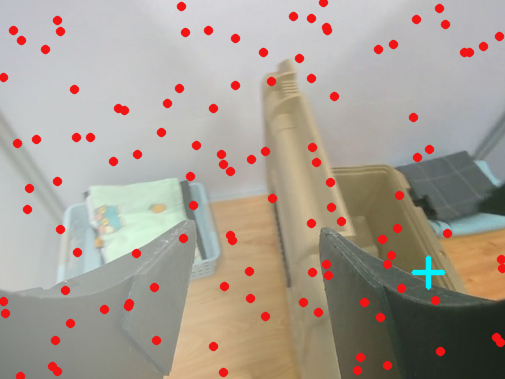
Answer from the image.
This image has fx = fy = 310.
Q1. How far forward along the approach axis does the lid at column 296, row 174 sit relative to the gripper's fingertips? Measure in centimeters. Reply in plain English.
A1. Around 14cm to go.

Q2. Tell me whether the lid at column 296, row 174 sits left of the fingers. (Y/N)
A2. N

